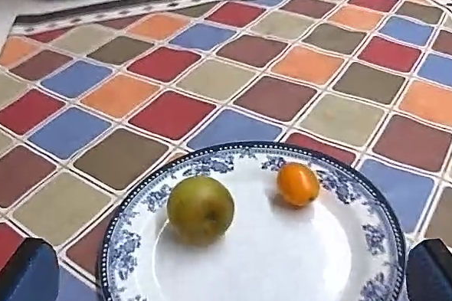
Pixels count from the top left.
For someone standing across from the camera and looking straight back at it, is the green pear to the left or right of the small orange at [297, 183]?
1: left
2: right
2
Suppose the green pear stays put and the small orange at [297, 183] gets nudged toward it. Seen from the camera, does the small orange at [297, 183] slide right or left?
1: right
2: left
2
